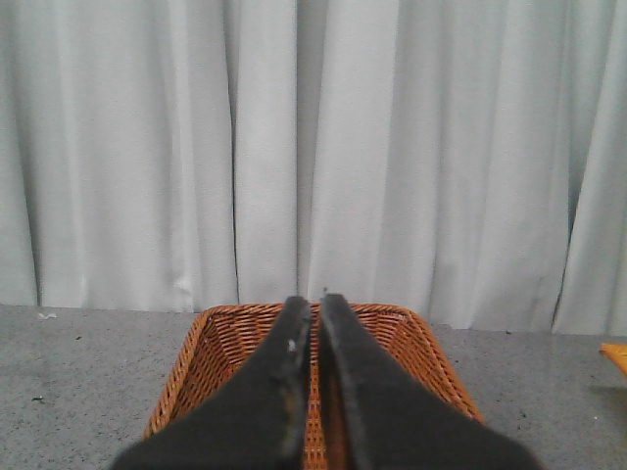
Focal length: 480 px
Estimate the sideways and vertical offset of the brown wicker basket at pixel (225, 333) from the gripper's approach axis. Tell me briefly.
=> It's 9.1 cm to the left and 23.3 cm down.
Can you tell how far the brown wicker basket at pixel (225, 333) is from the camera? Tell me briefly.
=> Somewhere near 52.6 cm.
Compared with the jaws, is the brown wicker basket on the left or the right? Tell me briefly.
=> Easy: left.
